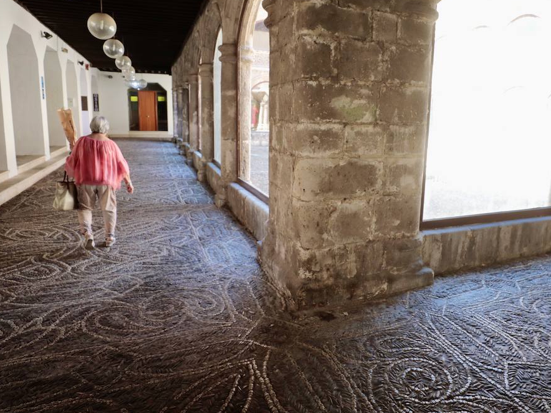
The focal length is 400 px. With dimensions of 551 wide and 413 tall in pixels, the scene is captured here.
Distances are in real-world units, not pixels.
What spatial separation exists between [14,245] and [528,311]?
15.4 ft

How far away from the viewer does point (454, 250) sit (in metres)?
3.39

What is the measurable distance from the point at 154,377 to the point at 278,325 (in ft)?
2.56

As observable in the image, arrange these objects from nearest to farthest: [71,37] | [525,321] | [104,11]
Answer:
[525,321] → [104,11] → [71,37]

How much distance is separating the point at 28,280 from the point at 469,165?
9.85m

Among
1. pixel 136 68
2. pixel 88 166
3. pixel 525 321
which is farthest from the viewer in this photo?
pixel 136 68

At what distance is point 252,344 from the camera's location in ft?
8.08

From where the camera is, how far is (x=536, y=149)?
13111 mm

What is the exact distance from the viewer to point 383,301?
115 inches

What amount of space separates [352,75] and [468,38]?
15203mm

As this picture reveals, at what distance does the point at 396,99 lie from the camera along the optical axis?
273 cm

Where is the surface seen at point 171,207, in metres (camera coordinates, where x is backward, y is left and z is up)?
(-6.04, 1.47, 0.01)

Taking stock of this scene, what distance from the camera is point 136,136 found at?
22.1m

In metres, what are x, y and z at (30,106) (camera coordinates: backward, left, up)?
(-9.44, 5.31, 2.23)

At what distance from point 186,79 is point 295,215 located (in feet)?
32.4

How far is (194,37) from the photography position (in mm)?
9414

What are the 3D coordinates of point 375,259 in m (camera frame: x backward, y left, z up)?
(-2.95, -0.76, -0.40)

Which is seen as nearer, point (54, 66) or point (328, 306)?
point (328, 306)

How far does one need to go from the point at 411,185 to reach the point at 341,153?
2.19 feet

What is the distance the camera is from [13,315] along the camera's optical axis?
2927 mm

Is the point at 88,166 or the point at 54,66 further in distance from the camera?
the point at 54,66

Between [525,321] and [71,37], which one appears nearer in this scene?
[525,321]

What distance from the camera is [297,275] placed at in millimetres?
2842
